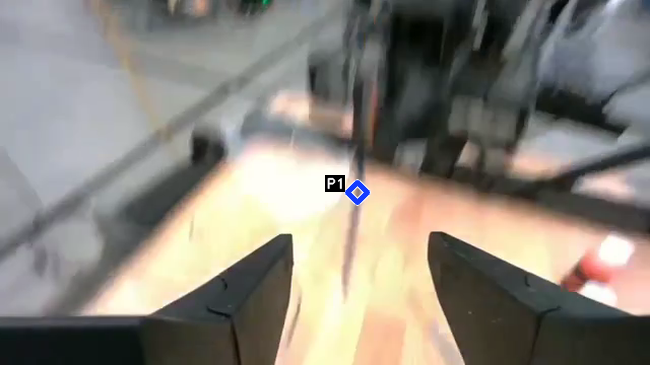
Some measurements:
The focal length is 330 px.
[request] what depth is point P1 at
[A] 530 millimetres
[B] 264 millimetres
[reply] [A] 530 millimetres
